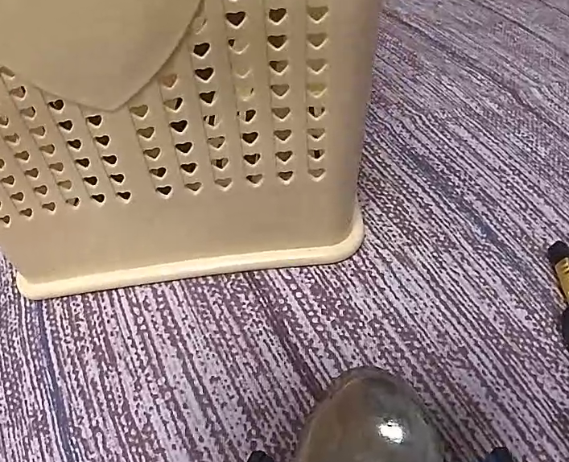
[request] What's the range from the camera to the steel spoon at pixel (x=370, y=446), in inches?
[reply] 4.2 inches
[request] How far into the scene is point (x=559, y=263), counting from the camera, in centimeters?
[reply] 15.6 centimeters
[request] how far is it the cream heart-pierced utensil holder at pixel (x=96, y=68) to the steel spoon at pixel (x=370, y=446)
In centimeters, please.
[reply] 11.1 centimeters
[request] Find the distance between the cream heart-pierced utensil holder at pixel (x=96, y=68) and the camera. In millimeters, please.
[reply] 108 millimeters
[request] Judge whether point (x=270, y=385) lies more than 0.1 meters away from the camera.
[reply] yes
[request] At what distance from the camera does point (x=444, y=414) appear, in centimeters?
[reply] 12.5 centimeters
